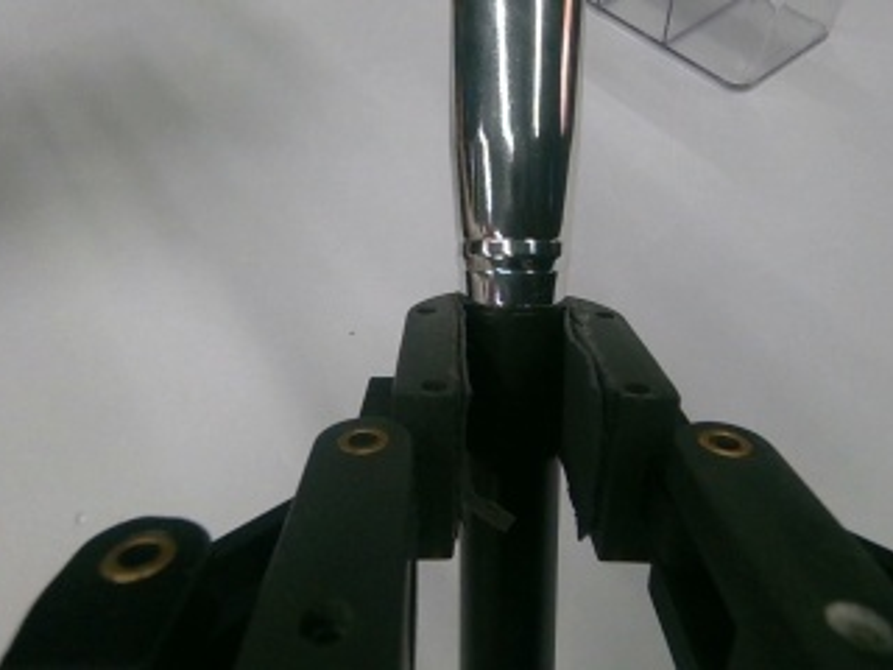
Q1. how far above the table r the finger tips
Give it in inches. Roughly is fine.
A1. Approximately 3 inches

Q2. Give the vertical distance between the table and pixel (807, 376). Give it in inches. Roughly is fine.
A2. Approximately 0 inches

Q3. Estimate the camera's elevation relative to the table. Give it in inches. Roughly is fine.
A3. Approximately 7 inches

